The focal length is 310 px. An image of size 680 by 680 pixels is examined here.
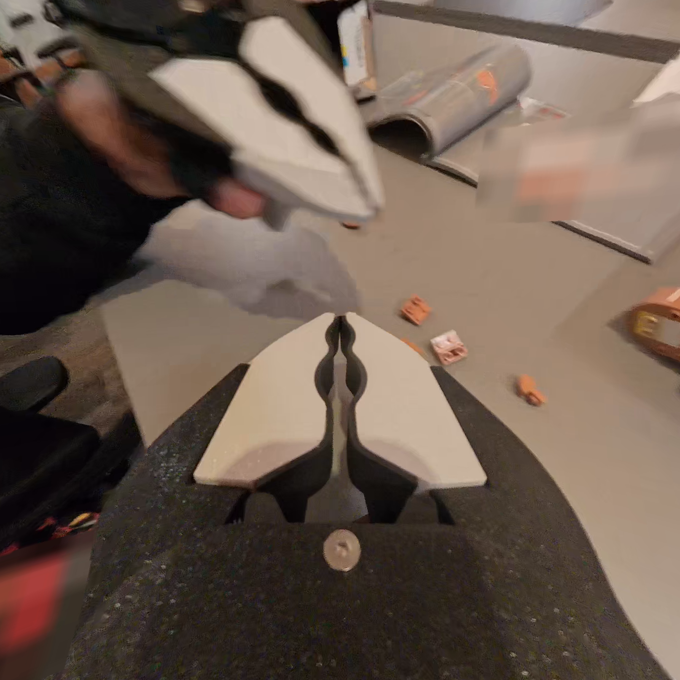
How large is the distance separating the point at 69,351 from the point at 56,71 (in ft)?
3.667

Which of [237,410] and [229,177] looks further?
[229,177]

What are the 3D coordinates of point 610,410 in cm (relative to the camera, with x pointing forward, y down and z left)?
(15.9, 3.7, -14.0)

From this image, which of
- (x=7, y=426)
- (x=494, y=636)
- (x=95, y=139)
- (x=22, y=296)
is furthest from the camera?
(x=7, y=426)

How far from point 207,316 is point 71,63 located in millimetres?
1711

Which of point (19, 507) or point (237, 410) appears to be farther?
point (19, 507)

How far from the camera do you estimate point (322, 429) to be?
7.5 cm

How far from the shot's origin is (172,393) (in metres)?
0.214

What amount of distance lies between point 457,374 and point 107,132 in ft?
0.728

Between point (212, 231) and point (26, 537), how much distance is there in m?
0.306

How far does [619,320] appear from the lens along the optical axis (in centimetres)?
18.2

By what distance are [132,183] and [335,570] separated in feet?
0.744

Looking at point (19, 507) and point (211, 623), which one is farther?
point (19, 507)

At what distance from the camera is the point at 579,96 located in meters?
0.296

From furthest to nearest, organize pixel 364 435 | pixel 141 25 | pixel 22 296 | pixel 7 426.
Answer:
1. pixel 7 426
2. pixel 22 296
3. pixel 141 25
4. pixel 364 435

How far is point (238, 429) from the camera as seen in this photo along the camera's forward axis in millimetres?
74

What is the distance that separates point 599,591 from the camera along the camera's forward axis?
4.9 cm

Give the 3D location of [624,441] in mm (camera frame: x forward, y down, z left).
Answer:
(151, 50, -140)

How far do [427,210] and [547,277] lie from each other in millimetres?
108

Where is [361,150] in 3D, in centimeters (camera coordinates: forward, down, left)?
(12.7, -7.8, -0.9)

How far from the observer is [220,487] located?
0.205ft

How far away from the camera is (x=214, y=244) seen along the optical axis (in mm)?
287

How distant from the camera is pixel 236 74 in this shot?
0.120 metres
